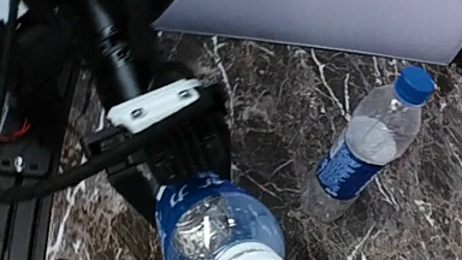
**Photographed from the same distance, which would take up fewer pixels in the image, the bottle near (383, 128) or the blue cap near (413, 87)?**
the blue cap

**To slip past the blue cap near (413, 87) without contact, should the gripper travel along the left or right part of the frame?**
left

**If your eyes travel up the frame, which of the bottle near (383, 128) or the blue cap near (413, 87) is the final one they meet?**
the blue cap

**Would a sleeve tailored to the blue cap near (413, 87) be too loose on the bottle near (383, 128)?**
no

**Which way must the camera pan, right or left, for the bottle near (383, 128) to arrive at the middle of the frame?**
right

